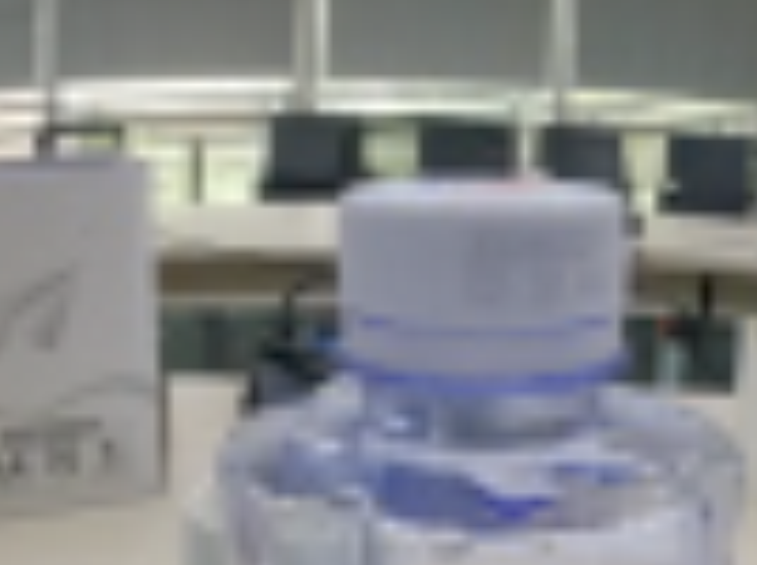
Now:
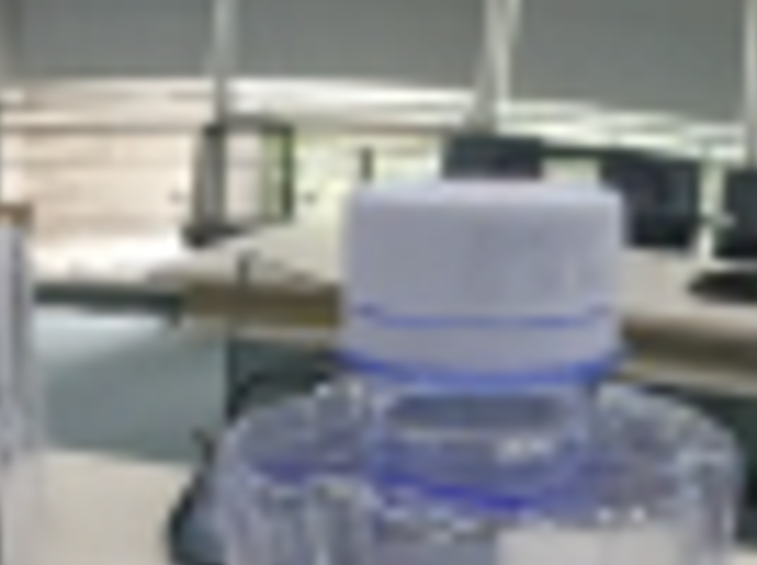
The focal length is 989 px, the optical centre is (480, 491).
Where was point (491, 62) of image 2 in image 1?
[308, 46]
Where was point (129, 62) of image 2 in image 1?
out of view
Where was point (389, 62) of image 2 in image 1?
[210, 54]
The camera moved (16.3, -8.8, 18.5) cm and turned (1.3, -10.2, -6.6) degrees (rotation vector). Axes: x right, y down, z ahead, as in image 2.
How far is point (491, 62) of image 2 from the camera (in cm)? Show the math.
Match in image 1: (308, 46)
Lens distortion: too large to triangulate
Estimated depth ≈ 458.3 cm
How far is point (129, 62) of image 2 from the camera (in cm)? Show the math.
Match in image 1: out of view, so can't triangulate
Estimated depth ≈ 452.5 cm
